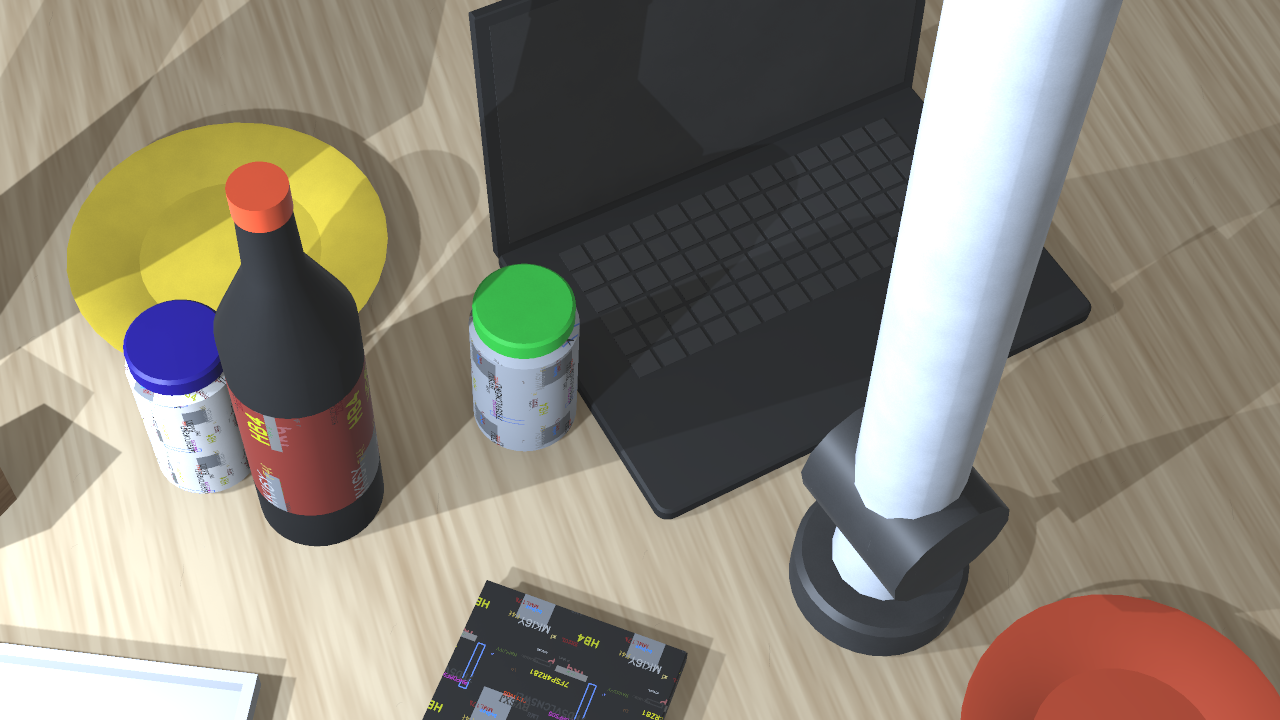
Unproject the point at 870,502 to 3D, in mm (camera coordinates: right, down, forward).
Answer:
(124, 77, 941)

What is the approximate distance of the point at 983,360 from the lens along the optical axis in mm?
793

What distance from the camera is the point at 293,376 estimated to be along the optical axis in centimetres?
90.4

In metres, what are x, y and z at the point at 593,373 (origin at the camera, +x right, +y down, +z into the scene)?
(-0.030, 0.009, 1.124)

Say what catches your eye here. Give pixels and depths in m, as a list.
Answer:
- laptop [713, 214]: 1.198 m

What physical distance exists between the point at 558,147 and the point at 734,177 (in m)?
0.15

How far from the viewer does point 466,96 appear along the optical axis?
4.139ft

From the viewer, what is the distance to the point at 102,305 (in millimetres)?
1132

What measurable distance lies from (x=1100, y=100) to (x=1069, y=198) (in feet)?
0.33

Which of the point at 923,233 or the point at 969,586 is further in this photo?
the point at 969,586

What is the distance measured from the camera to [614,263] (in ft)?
3.84

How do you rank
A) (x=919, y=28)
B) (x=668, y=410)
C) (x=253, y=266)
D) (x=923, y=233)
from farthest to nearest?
(x=919, y=28)
(x=668, y=410)
(x=253, y=266)
(x=923, y=233)

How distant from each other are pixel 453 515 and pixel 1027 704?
1.185ft

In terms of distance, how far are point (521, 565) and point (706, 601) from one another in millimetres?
114

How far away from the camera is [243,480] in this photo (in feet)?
3.55

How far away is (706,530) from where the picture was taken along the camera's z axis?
42.51 inches

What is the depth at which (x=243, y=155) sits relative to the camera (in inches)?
47.57

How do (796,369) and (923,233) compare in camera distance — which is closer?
(923,233)
